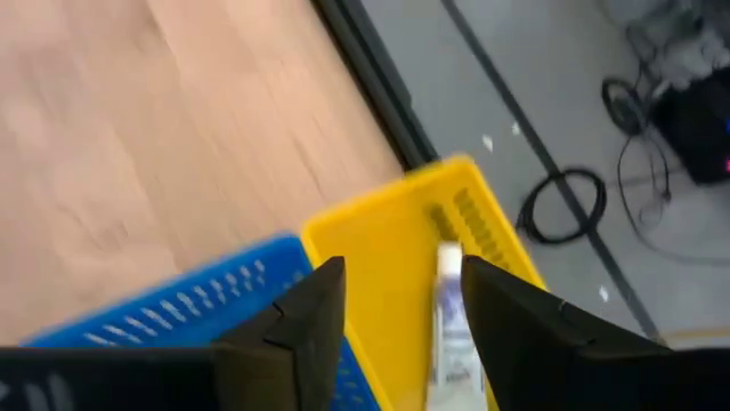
Query: To back away from the blue bin at (184,313), should the gripper move toward the right or left side of the image?
[A] left
[B] right
Result: B
Query: If the camera turned away from the blue bin at (184,313) by mistake, from which edge of the view would the blue bin at (184,313) leave, right or left?
[A] left
[B] right
Result: A
